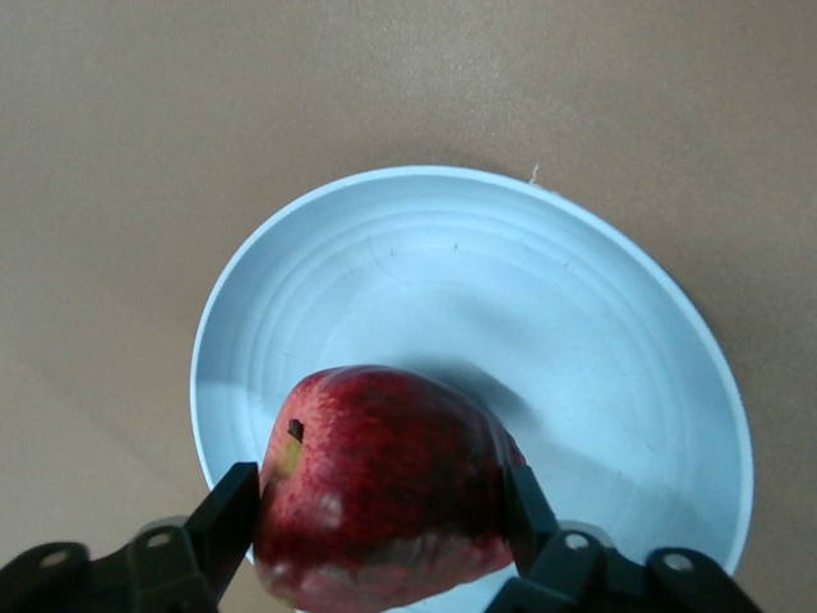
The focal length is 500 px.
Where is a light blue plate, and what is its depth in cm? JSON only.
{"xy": [472, 280], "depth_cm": 17.2}
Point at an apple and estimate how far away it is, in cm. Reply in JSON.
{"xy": [381, 514], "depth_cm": 12.8}
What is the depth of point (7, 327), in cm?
26.4
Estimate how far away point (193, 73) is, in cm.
19.4
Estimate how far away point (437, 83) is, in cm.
16.6
